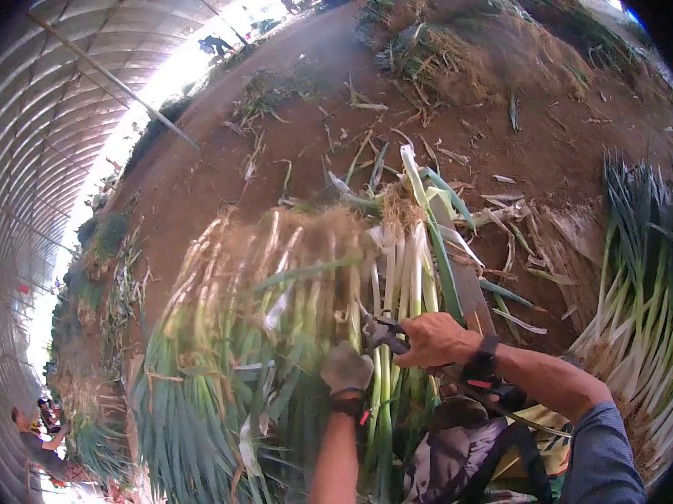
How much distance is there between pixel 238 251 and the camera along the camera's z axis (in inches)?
29.97

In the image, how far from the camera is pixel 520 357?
0.25 m

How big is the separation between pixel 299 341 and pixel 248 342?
147 mm

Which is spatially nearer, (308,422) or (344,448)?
(344,448)

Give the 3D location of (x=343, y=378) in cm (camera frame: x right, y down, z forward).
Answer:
(1.3, 23.7, 44.6)

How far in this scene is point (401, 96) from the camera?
1.28 meters

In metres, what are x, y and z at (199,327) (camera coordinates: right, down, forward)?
(-0.377, 0.204, 0.620)

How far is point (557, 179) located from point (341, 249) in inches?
34.64

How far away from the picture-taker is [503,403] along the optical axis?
0.26 meters

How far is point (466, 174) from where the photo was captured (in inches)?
35.49

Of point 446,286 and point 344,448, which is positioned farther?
point 446,286

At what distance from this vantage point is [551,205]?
670mm

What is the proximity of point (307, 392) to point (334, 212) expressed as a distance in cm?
48.6

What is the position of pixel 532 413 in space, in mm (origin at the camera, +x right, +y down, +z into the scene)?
(292, 230, 239)

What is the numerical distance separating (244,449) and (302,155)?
1396 mm

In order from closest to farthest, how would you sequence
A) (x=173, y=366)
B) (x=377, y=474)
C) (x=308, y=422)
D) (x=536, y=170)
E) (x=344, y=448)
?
(x=344, y=448) → (x=377, y=474) → (x=308, y=422) → (x=173, y=366) → (x=536, y=170)

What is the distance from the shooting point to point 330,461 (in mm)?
301

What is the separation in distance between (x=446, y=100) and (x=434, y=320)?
1.22 metres

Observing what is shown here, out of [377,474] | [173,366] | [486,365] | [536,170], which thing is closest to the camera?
[486,365]

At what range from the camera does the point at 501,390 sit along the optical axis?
10.60 inches

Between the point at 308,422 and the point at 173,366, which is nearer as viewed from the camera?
the point at 308,422

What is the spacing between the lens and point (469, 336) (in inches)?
12.84

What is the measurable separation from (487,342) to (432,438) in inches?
6.92
